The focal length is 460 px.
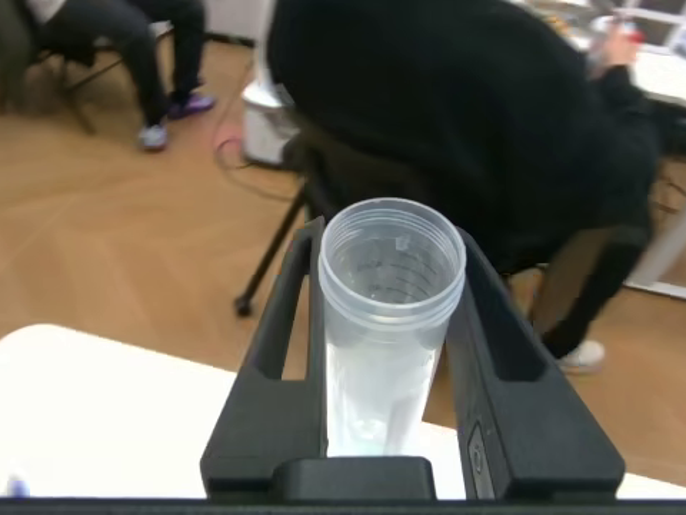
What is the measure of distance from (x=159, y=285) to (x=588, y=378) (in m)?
1.32

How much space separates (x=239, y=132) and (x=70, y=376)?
1.91 metres

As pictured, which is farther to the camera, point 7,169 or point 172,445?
point 7,169

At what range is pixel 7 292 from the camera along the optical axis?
131.1 cm

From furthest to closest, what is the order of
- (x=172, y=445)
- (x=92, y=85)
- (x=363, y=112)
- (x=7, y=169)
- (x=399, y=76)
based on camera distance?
(x=92, y=85) → (x=7, y=169) → (x=363, y=112) → (x=399, y=76) → (x=172, y=445)

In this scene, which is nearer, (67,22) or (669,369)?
(669,369)

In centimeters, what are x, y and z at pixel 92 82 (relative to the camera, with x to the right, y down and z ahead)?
(-127.6, -89.2, 232.8)

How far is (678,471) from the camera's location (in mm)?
1177

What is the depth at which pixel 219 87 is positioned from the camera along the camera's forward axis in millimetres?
2478

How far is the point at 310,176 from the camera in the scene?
3.313ft

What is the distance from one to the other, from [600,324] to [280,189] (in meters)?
1.26

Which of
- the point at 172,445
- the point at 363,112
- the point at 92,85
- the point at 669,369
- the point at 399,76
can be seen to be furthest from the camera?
the point at 92,85

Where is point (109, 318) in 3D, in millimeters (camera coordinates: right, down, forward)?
(-658, 171, 1295)

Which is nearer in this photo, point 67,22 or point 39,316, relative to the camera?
point 39,316

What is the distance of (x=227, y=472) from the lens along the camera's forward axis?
0.08 meters

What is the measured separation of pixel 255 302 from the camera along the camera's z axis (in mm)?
1408

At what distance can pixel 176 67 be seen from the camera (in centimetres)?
211.8

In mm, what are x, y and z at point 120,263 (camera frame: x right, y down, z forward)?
(-703, 20, 1455)

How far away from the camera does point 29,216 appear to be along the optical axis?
5.094 feet

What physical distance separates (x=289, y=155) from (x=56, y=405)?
5.405 feet

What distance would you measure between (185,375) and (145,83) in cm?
171.5

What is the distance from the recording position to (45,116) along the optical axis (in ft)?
6.65

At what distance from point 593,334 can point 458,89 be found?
1255mm
